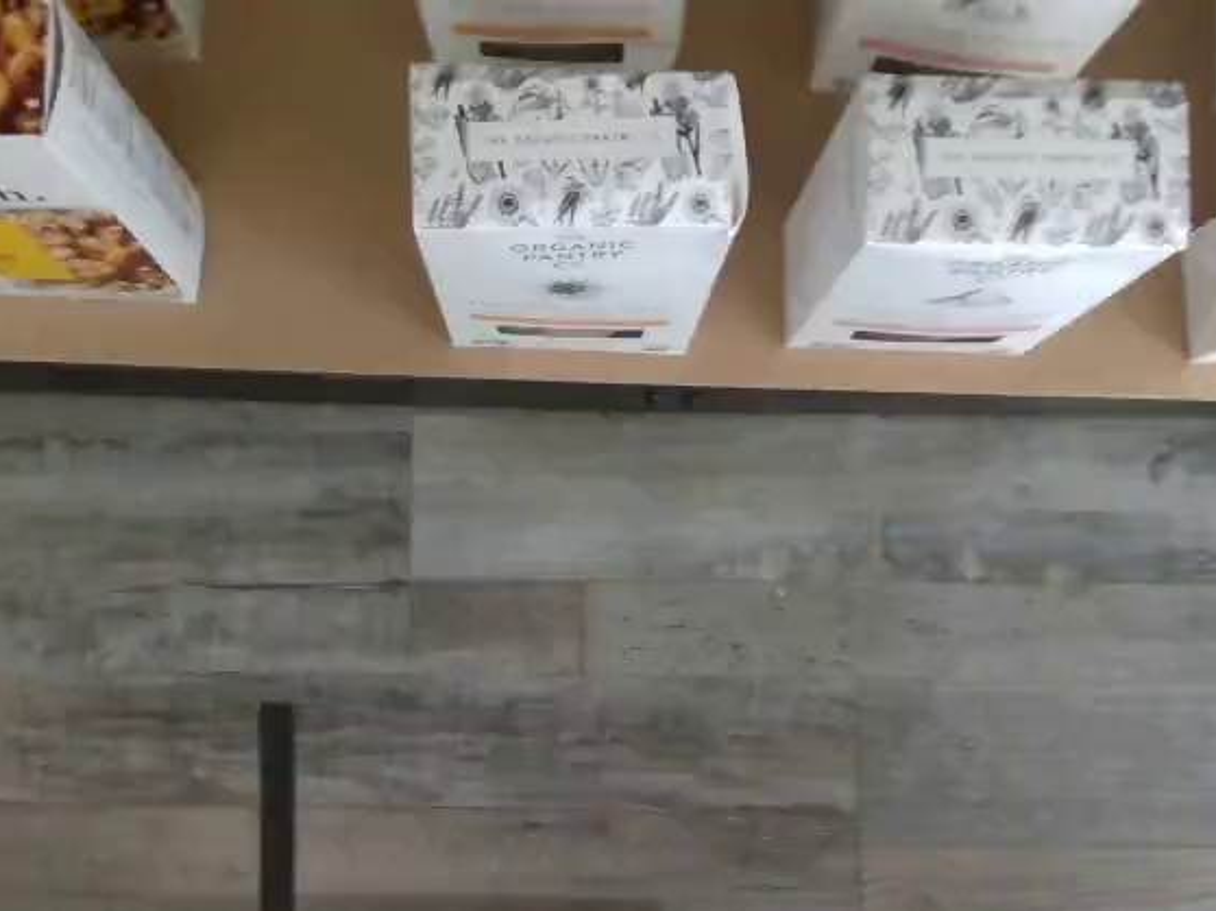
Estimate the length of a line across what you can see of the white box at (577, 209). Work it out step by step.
Real size ≈ 12.2 cm
Endpoints: (416, 205), (745, 214)
Apparent size = sqrt((745 - 416)^2 + (214 - 205)^2) = 329 px
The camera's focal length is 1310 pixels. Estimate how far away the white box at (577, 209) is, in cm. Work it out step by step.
Distance = focal length * real size / apparent size = 1310 * 12.2 / 329 = 48.6 cm
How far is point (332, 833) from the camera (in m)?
0.715
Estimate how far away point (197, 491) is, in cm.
73.3
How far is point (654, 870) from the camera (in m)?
0.713
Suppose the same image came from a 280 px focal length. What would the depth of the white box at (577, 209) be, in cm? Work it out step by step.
Distance = focal length * real size / apparent size = 280 * 12.2 / 329 = 10.4 cm
